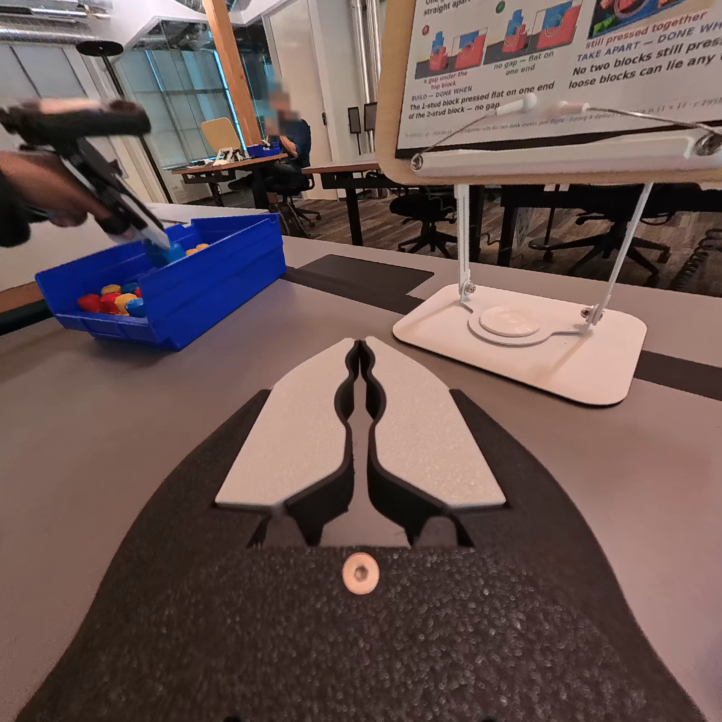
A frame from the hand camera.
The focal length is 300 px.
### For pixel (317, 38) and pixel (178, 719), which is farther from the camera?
Pixel (317, 38)

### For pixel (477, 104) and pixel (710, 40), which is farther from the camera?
Pixel (477, 104)

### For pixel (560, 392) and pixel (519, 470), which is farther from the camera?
Pixel (560, 392)

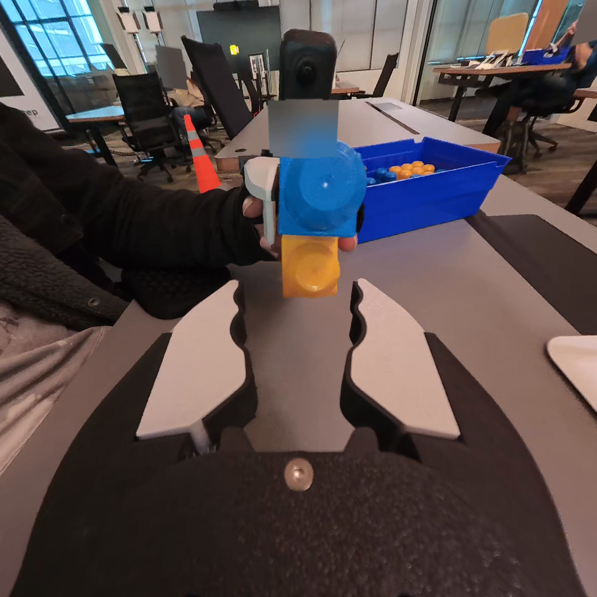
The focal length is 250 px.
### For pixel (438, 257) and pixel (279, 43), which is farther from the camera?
Pixel (279, 43)

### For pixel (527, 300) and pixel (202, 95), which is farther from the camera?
Pixel (202, 95)

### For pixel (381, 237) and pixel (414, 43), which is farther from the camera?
Pixel (414, 43)

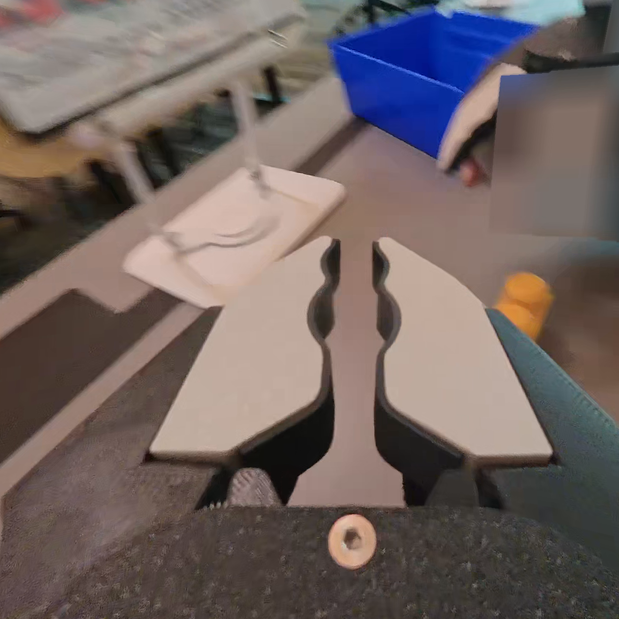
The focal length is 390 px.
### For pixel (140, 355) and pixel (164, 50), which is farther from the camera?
Pixel (140, 355)

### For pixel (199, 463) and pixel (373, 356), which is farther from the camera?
Pixel (373, 356)

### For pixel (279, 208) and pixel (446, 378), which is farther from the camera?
Pixel (279, 208)

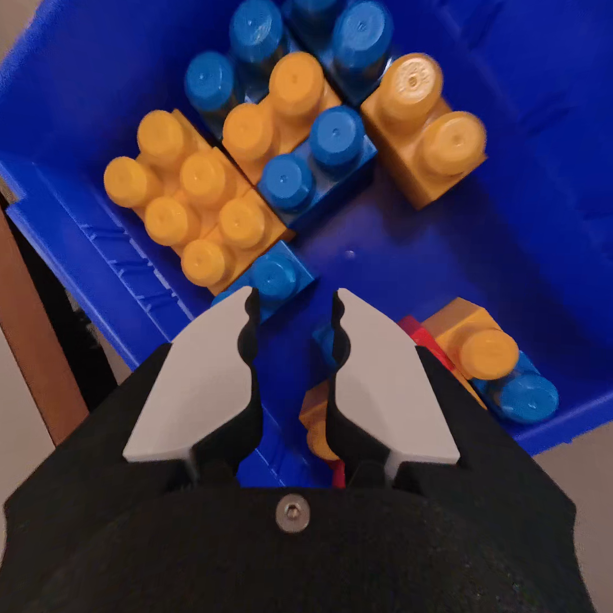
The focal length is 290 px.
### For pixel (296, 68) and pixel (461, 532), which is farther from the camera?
Pixel (296, 68)

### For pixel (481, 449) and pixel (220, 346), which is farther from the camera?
Pixel (220, 346)

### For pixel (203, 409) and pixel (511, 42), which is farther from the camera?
Pixel (511, 42)

